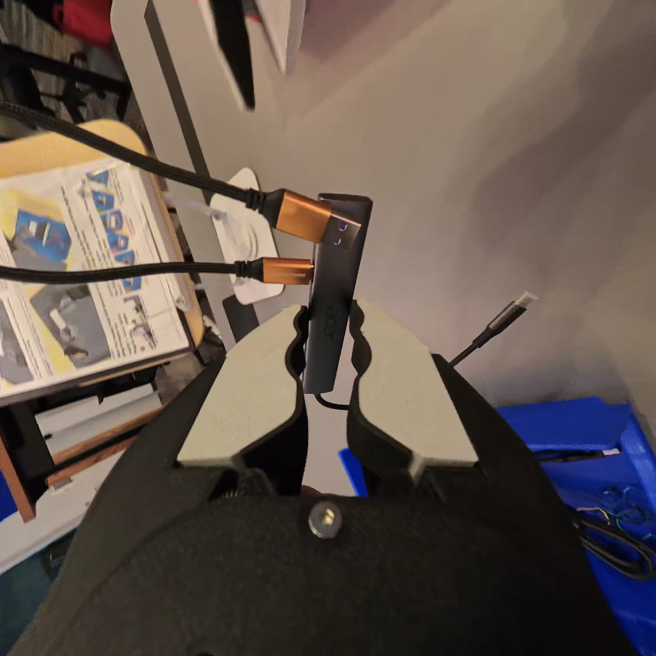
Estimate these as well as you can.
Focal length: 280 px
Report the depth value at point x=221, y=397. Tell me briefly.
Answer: The z-distance from the camera to point x=221, y=397 is 77 mm.
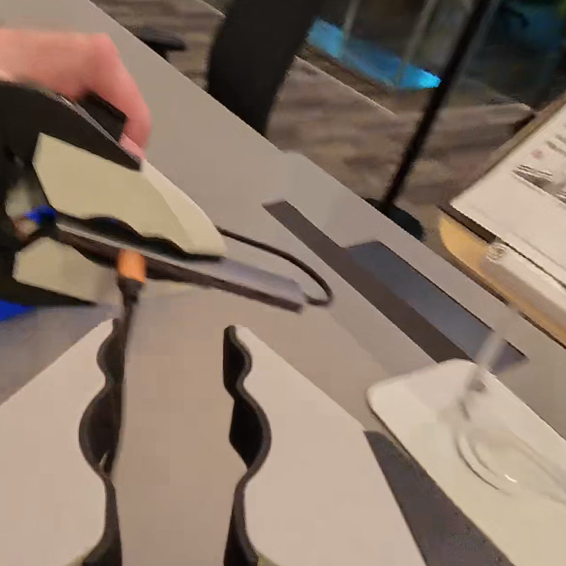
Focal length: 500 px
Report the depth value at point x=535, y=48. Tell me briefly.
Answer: The z-distance from the camera to point x=535, y=48 is 5822 mm.
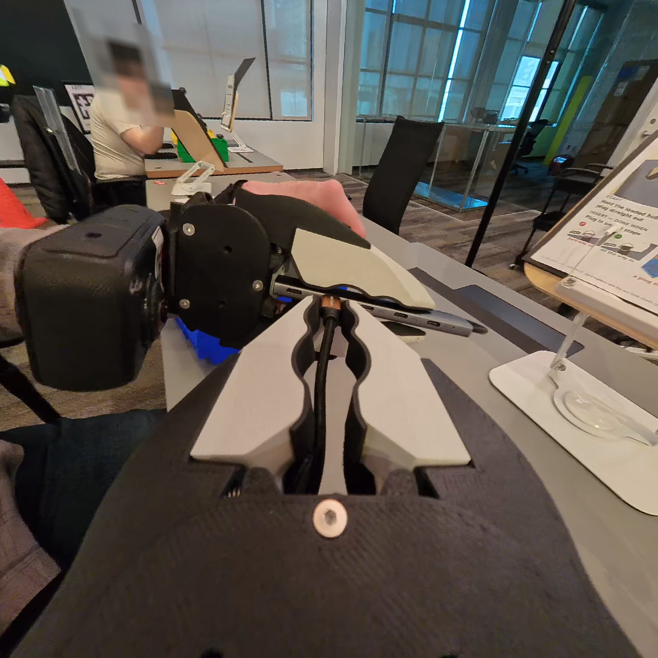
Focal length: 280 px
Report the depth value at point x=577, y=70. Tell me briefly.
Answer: The z-distance from the camera to point x=577, y=70 is 4198 mm.
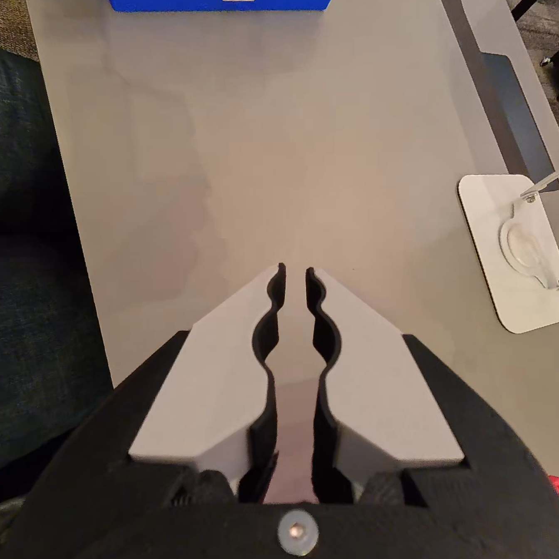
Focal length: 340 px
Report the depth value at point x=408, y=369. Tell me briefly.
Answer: The z-distance from the camera to point x=408, y=369 is 80 mm.
